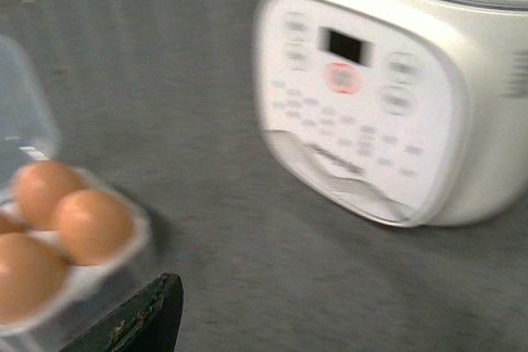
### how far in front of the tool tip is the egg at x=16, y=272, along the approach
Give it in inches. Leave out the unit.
3.6

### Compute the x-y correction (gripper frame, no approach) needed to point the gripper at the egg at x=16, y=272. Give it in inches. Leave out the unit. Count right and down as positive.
-6.3, 2.9

